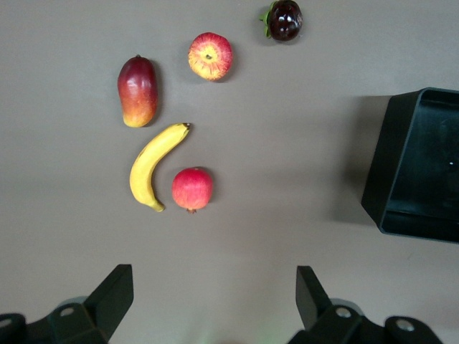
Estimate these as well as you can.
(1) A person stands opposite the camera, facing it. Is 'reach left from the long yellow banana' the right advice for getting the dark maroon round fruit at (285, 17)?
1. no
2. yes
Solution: 2. yes
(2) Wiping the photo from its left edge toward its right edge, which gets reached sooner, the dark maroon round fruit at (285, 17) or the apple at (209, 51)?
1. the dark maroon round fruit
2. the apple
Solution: 2. the apple
